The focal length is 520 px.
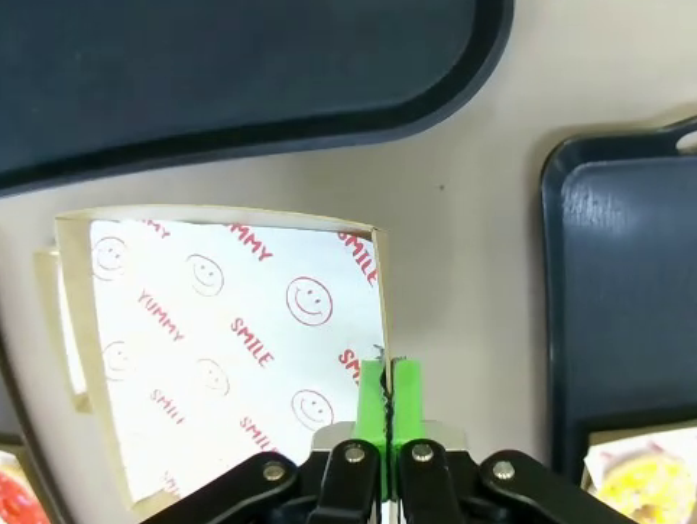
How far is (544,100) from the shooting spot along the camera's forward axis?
0.316 m

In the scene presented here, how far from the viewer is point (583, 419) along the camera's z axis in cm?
35.7

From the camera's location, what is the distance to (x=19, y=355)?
440 millimetres

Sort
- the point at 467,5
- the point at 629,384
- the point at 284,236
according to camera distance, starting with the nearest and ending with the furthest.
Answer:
the point at 284,236 → the point at 467,5 → the point at 629,384

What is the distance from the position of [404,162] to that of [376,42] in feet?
0.266

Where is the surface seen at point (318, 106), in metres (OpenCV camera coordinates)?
(-0.020, -0.101, 0.333)

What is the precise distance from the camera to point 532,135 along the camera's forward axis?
1.058ft

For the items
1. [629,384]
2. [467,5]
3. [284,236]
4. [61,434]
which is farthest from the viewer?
[61,434]

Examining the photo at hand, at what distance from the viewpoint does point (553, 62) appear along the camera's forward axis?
30.9 cm

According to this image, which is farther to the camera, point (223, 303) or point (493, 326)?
point (493, 326)

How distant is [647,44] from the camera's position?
0.294m

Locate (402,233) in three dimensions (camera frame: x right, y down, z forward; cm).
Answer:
(3.6, -1.9, 35.2)

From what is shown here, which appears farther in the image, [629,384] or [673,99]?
[629,384]

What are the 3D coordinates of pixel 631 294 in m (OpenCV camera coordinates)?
(0.197, 0.024, 0.330)

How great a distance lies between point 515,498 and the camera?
89mm

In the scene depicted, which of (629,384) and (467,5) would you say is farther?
(629,384)

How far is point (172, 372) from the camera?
0.548 ft

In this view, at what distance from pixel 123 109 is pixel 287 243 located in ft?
0.923

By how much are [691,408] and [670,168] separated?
19.1 centimetres

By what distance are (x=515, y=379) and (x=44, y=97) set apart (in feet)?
1.414

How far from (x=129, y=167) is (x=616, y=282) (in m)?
0.358

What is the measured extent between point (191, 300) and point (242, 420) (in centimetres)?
4.3

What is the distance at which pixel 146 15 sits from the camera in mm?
335
